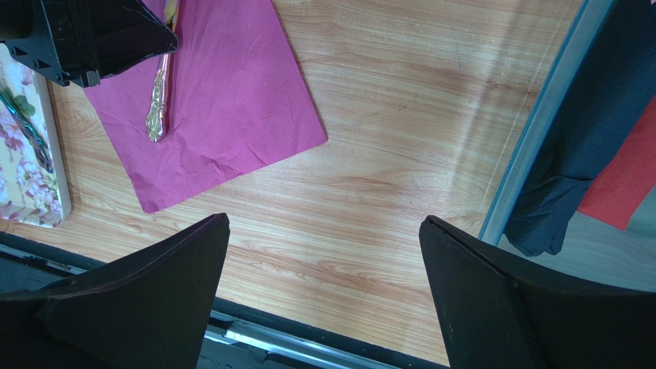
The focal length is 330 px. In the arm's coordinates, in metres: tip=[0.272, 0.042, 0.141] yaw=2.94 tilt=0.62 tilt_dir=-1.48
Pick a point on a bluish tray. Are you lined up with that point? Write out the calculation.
Bluish tray: at (539, 130)
Spot straight below the gripper: (356, 160)
Error right in the picture ≈ 0.102 m
Error up in the picture ≈ 0.036 m
Picture right, in the arm's axes = (cos(yaw), sin(yaw)) = (cos(2.94), sin(2.94)) = (-0.980, 0.200)
Picture up, in the arm's axes = (-sin(yaw), cos(yaw)) = (-0.200, -0.980)
Move = error right · picture right + error up · picture up = 0.102 · (-0.980, 0.200) + 0.036 · (-0.200, -0.980) = (-0.107, -0.015) m
New position = tip + move = (0.272, 0.042) + (-0.107, -0.015) = (0.165, 0.027) m
Distance to move = √((-0.107)² + (-0.015)²) = 0.108 m
Lined up (within 0.02 m)? 0.108 ≥ 0.02, so no
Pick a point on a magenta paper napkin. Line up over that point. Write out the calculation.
Magenta paper napkin: at (230, 100)
Spot straight below the gripper: (356, 160)
Error right in the picture ≈ -0.106 m
Error up in the picture ≈ 0.049 m
Picture right, in the arm's axes = (cos(yaw), sin(yaw)) = (cos(2.94), sin(2.94)) = (-0.980, 0.200)
Picture up, in the arm's axes = (-sin(yaw), cos(yaw)) = (-0.200, -0.980)
Move = error right · picture right + error up · picture up = -0.106 · (-0.980, 0.200) + 0.049 · (-0.200, -0.980) = (0.094, -0.069) m
New position = tip + move = (0.272, 0.042) + (0.094, -0.069) = (0.366, -0.027) m
Distance to move = √(0.094² + (-0.069)²) = 0.117 m
Lined up to begin with (within 0.02 m)? 0.117 ≥ 0.02, so no
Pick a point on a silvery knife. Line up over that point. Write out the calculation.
Silvery knife: at (157, 108)
Spot straight below the gripper: (356, 160)
Error right in the picture ≈ -0.178 m
Error up in the picture ≈ 0.041 m
Picture right, in the arm's axes = (cos(yaw), sin(yaw)) = (cos(2.94), sin(2.94)) = (-0.980, 0.200)
Picture up, in the arm's axes = (-sin(yaw), cos(yaw)) = (-0.200, -0.980)
Move = error right · picture right + error up · picture up = -0.178 · (-0.980, 0.200) + 0.041 · (-0.200, -0.980) = (0.166, -0.076) m
New position = tip + move = (0.272, 0.042) + (0.166, -0.076) = (0.438, -0.034) m
Distance to move = √(0.166² + (-0.076)²) = 0.183 m
Lined up to begin with (within 0.02 m)? 0.183 ≥ 0.02, so no
